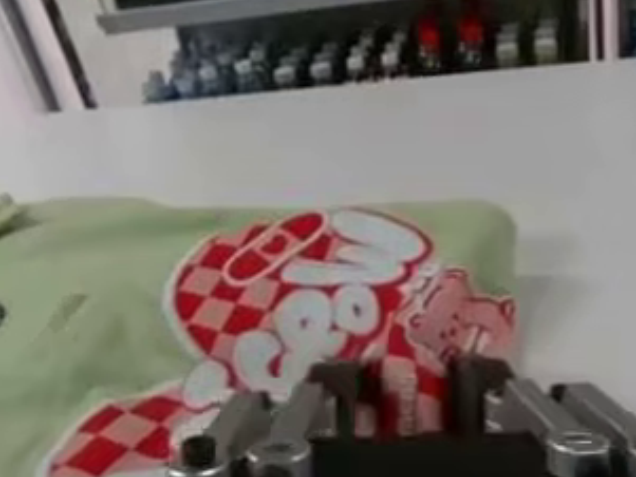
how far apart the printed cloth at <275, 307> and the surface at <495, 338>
about 0.078m
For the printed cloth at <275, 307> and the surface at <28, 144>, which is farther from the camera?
the surface at <28, 144>
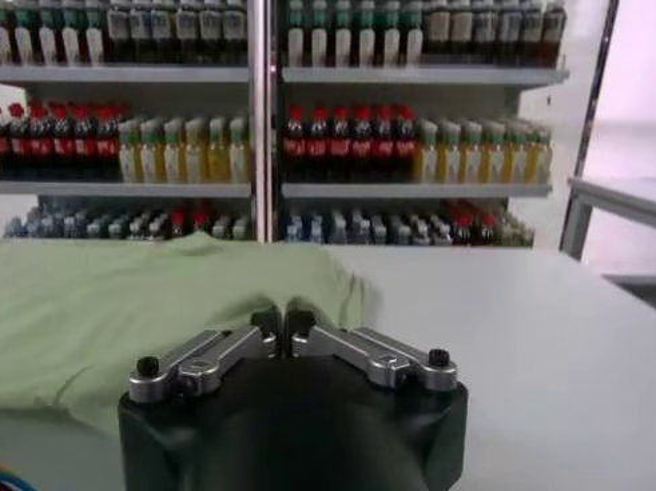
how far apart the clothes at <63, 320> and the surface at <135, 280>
about 0.109m
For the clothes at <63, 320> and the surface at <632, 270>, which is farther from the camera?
the surface at <632, 270>
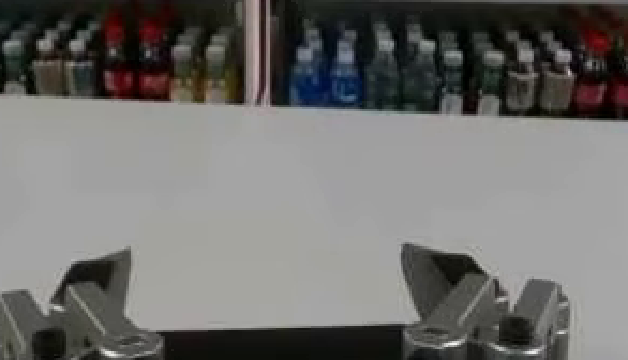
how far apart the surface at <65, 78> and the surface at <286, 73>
about 0.460m
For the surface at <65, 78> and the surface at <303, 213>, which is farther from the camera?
the surface at <65, 78>
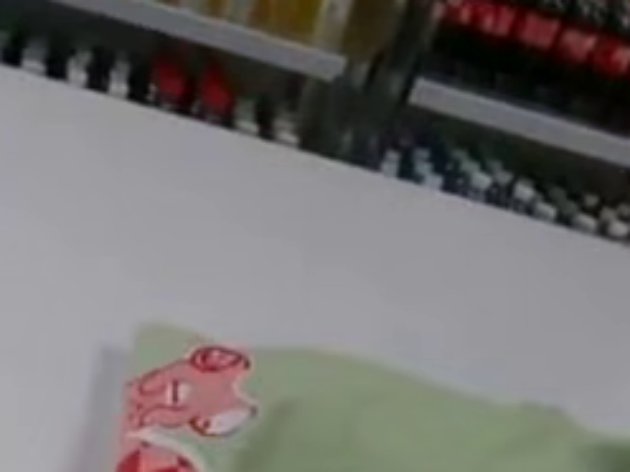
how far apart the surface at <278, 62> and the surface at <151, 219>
about 0.993m
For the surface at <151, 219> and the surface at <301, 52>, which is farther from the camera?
the surface at <301, 52>
